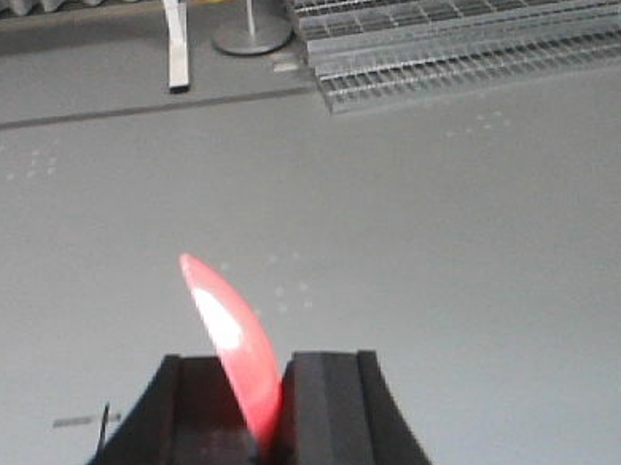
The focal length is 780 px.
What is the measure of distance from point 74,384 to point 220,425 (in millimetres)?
1455

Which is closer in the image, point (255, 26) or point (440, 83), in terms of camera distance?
point (440, 83)

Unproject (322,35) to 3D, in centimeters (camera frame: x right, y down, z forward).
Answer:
(3.5, -58.3, 231.1)

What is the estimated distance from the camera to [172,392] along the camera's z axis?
0.117 metres

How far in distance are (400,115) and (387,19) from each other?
371 mm

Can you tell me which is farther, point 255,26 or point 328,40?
point 255,26

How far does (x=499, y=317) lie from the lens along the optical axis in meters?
1.547

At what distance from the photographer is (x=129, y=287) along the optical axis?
1.671 metres

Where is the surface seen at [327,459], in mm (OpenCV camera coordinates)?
(2, 31, 107)

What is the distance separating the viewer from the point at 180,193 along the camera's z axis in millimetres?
1936

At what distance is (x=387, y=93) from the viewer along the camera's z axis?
7.411 ft

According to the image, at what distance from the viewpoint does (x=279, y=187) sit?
6.334ft

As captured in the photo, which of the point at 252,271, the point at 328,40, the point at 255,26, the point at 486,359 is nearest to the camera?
the point at 486,359

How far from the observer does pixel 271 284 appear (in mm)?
1657

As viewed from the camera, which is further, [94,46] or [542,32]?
[94,46]

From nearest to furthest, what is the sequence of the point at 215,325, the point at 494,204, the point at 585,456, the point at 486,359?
the point at 215,325
the point at 585,456
the point at 486,359
the point at 494,204

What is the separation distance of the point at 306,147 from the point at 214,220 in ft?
1.222

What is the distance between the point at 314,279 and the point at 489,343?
38.0cm

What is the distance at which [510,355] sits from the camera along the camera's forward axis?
1.472 metres

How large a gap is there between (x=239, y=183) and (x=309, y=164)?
0.188 meters

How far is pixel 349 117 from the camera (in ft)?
7.137

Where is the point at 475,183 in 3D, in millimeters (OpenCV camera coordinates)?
(392, -117, 1895)

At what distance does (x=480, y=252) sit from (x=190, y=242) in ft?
2.096
